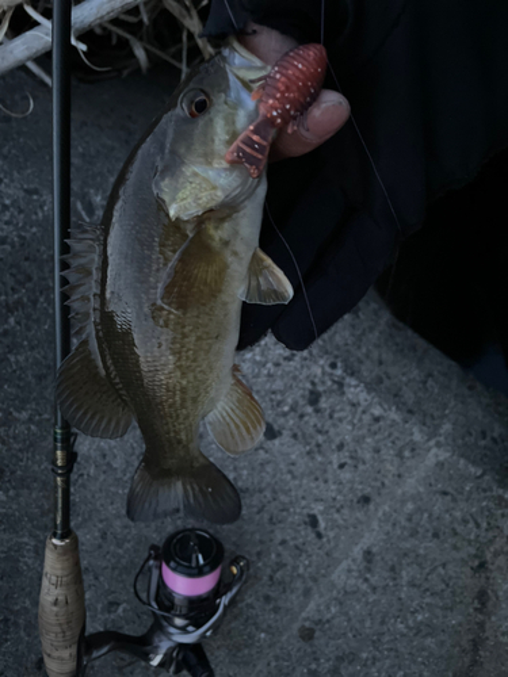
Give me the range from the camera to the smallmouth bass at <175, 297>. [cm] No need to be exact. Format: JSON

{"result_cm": 45}

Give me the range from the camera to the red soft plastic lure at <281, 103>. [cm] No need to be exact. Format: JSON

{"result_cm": 40}

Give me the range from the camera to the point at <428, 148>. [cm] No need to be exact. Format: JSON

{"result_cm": 48}

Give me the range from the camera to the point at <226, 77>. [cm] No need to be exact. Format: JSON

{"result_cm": 42}

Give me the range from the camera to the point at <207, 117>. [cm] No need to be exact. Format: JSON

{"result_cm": 43}

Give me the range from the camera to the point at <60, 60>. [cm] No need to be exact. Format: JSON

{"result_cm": 46}

